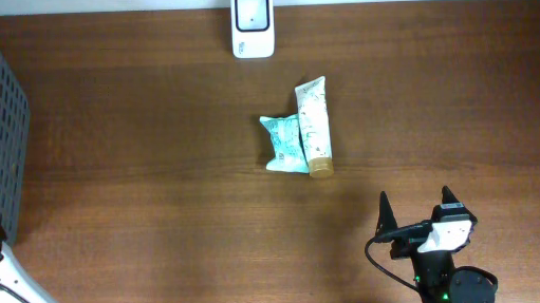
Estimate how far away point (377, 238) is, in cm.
74.0
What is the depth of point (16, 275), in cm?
61.3
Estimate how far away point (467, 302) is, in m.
0.591
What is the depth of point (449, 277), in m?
0.607
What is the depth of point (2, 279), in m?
0.603
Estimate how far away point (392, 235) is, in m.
0.714
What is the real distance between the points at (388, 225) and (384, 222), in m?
0.008
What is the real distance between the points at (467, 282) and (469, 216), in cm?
14.0
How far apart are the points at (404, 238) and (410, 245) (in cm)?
1.3
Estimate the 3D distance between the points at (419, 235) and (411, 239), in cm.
1.2
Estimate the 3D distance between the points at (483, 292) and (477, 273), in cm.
2.4
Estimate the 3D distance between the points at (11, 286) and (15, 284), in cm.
0.5
